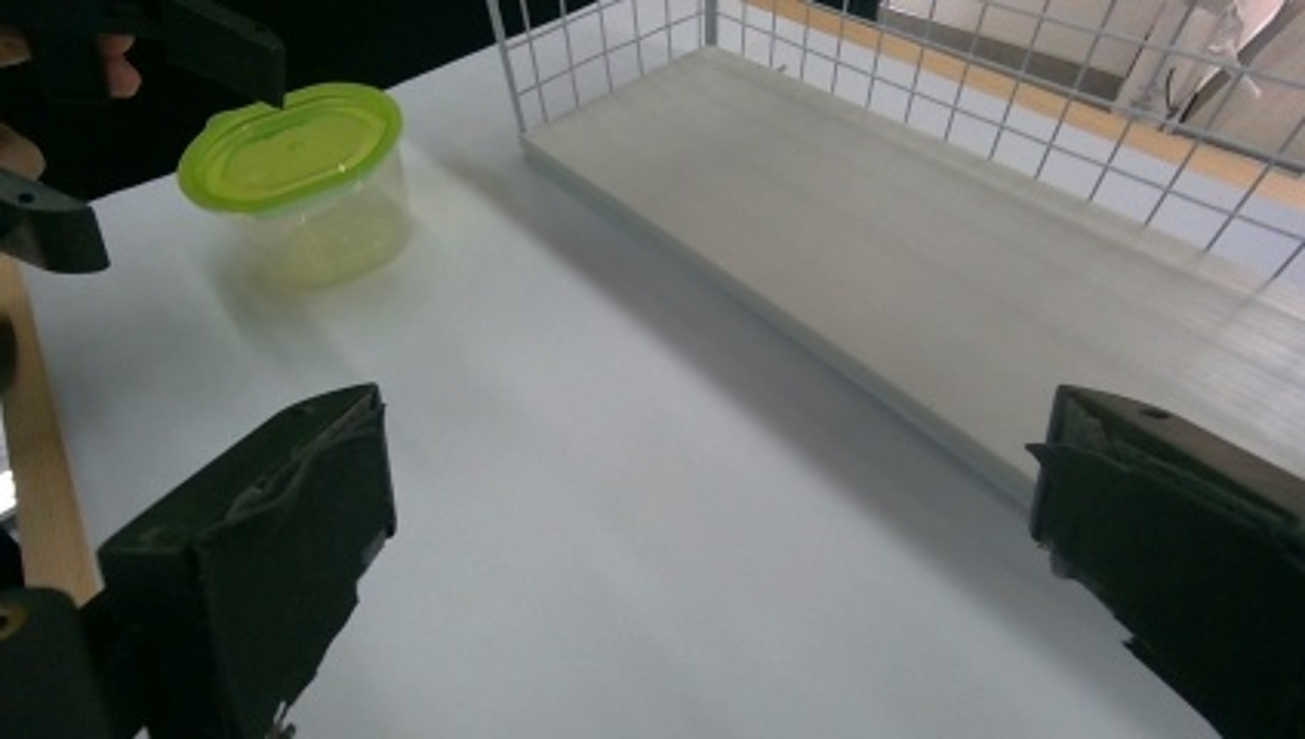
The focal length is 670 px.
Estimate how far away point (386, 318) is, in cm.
32.0
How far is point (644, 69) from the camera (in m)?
0.452
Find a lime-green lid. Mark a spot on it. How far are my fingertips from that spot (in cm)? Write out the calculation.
Where the fingertips would meet: pixel (704, 408), depth ≈ 11.2 cm
Lime-green lid: pixel (269, 155), depth ≈ 31.2 cm
Ahead = object depth − fingertip depth = 31.2 − 11.2 = 20.0 cm
Right of the fingertips ≈ -18.8 cm
Down from the fingertips ≈ -10.6 cm
Total distance = √(ahead² + right² + down²) = √(20.0² + (-18.8)² + (-10.6)²) = 29.4 cm
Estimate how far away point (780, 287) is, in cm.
29.0
